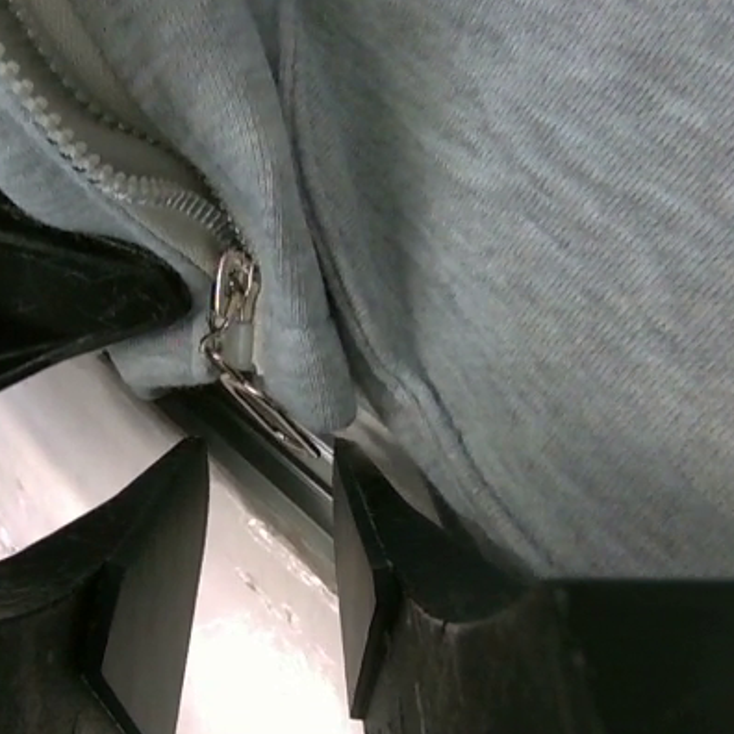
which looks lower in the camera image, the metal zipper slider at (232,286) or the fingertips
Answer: the fingertips
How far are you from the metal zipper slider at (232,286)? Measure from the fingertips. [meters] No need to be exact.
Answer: ~0.04 m
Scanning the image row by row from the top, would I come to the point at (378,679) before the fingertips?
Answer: no
